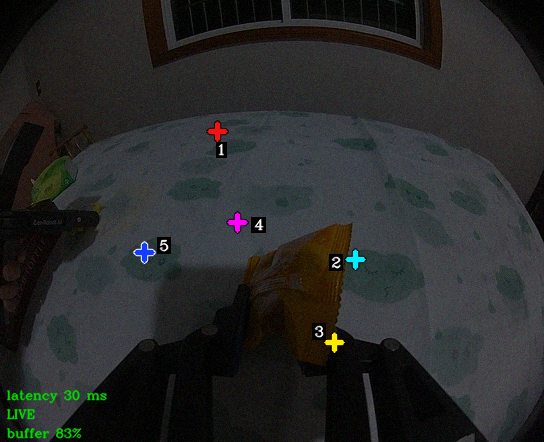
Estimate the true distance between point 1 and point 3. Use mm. Point 1 and point 3 sit about 361 millimeters from each other.
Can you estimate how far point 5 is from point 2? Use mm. The distance separating point 2 and point 5 is roughly 175 millimeters.
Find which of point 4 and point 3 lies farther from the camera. Out of point 4 and point 3, the one further from the camera is point 4.
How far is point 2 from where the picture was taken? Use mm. The z-distance from the camera to point 2 is 143 millimeters.
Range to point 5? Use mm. The camera sees point 5 at a depth of 163 millimeters.
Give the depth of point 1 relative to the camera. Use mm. Seen from the camera, point 1 lies at a depth of 328 millimeters.
